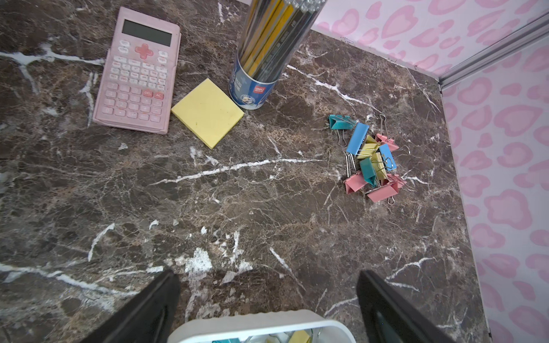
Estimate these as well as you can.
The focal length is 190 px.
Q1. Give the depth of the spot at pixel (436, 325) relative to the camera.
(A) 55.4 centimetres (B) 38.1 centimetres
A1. (B)

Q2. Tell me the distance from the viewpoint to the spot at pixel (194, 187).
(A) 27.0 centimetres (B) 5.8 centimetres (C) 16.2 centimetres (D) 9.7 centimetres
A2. (A)

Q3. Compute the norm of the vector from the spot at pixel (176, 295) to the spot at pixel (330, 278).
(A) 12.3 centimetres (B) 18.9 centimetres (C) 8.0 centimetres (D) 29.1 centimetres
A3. (D)

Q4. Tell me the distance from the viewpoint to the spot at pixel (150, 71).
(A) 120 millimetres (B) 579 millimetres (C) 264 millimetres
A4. (C)

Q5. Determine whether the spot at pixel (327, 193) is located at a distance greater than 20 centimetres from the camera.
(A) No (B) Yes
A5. (B)

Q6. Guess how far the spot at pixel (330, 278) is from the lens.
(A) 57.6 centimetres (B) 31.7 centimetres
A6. (B)

